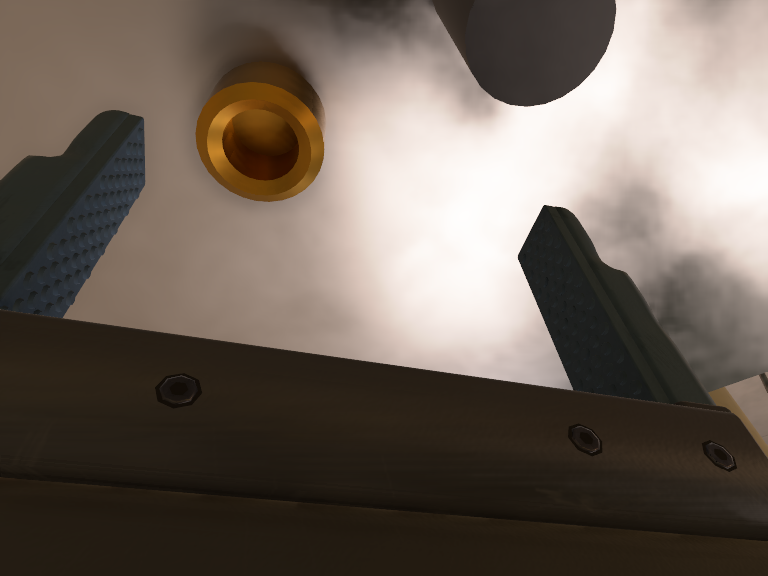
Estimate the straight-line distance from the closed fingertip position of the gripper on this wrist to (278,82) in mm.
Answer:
43

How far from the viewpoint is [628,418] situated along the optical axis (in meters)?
0.07

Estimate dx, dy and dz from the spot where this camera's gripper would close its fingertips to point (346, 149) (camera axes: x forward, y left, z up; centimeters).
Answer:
(4.0, 0.4, 2.3)

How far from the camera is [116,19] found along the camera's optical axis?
16.0 centimetres

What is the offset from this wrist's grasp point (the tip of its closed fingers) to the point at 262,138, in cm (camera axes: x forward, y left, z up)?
(3.4, 3.3, 2.6)

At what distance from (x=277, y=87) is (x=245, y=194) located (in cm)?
3.7

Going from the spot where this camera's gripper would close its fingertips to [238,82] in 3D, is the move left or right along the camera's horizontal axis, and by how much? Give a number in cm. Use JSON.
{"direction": "left", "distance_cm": 3.4}

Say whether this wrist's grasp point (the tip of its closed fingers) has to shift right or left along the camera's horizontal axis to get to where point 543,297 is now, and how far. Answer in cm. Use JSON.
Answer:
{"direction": "right", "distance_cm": 5.3}

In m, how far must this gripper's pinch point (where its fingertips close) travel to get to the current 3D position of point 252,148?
0.06

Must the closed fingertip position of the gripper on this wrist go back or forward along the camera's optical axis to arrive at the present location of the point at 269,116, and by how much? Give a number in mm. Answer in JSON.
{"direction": "forward", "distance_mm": 29}

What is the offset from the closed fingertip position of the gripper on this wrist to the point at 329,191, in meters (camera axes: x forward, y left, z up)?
(0.050, 0.012, 0.010)

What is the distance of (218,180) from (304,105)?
3.9 centimetres

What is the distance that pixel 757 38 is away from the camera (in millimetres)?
174

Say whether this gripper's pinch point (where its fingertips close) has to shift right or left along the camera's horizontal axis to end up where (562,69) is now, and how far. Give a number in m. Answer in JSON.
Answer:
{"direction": "right", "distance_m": 0.049}

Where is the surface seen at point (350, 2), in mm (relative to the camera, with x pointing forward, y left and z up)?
(160, 10, 87)

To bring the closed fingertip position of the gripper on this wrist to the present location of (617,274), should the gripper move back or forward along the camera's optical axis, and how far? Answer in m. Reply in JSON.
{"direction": "back", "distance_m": 0.019}

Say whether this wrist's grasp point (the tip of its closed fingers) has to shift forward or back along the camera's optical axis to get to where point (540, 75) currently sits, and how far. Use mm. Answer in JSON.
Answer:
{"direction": "back", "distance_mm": 32}

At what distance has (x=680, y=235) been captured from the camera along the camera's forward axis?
0.22 m

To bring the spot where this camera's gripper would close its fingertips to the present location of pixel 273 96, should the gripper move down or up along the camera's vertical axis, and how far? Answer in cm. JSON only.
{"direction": "up", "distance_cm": 3.0}

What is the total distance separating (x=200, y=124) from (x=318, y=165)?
38 mm
